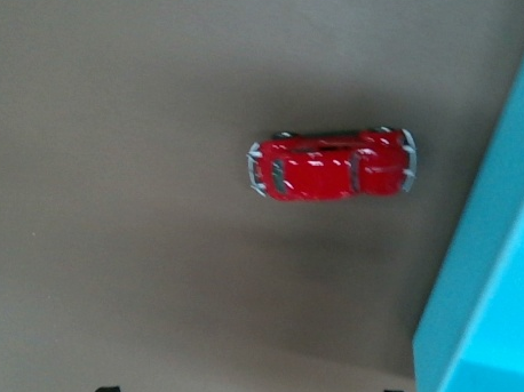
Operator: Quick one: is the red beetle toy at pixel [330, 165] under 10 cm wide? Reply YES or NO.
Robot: YES
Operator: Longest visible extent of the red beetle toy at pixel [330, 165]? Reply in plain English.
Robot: About 11.9 cm, I think.
